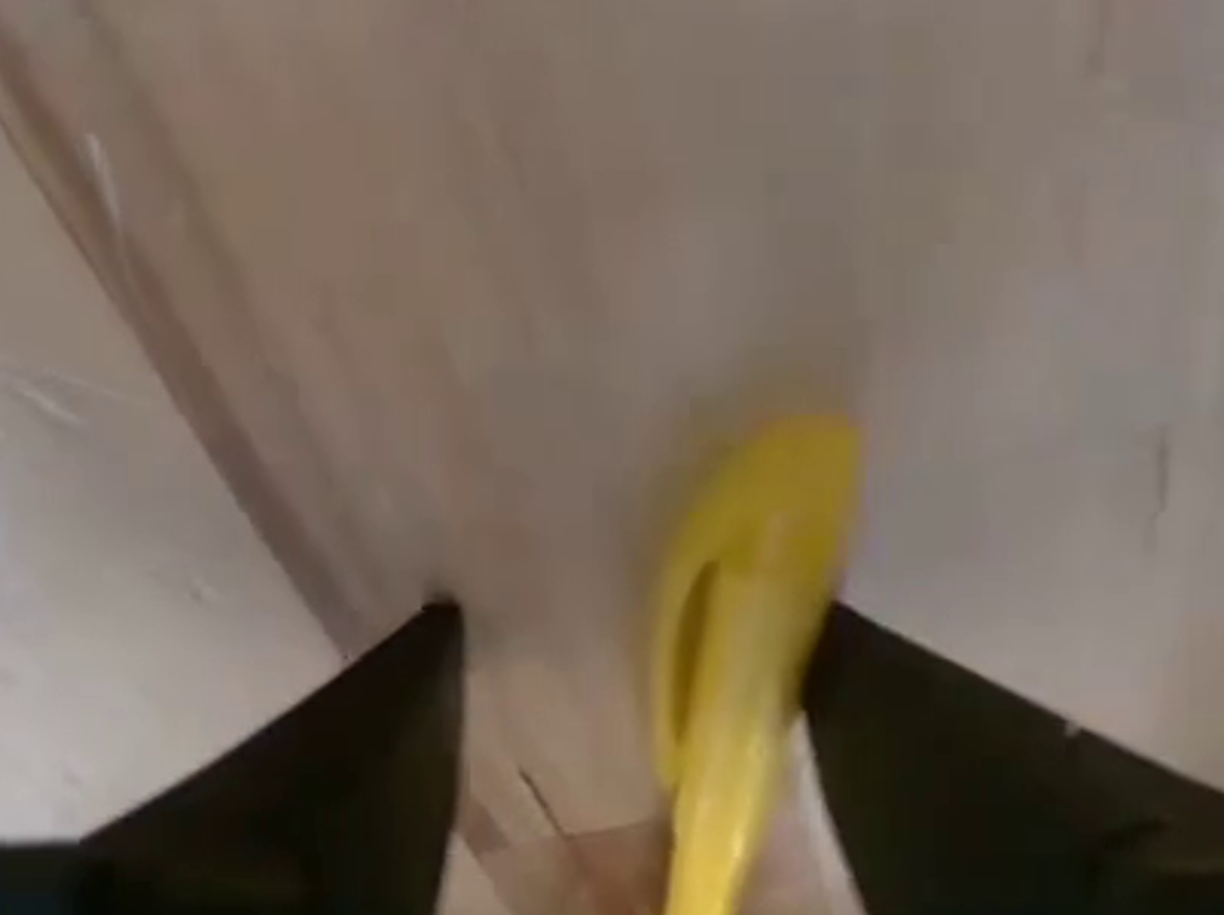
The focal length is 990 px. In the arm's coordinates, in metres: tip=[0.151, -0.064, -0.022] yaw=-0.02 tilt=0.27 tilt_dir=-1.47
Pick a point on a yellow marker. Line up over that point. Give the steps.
Yellow marker: pixel (749, 568)
Spot straight below the gripper: (643, 657)
Error right in the image ≈ 0.010 m
Error up in the image ≈ 0.016 m
Image right, in the arm's axes = (cos(yaw), sin(yaw)) = (cos(-0.02), sin(-0.02)) = (1.000, -0.020)
Image up, in the arm's axes = (-sin(yaw), cos(yaw)) = (0.020, 1.000)
Move = error right × image right + error up × image up = 0.010 × (1.000, -0.020) + 0.016 × (0.020, 1.000) = (0.010, 0.016) m
Target = tip + move = (0.151, -0.064) + (0.010, 0.016) = (0.161, -0.048) m
Length of the move = √(0.010² + 0.016²) = 0.019 m
Lined up before the move (within 0.02 m)? 0.019 < 0.02, so yes
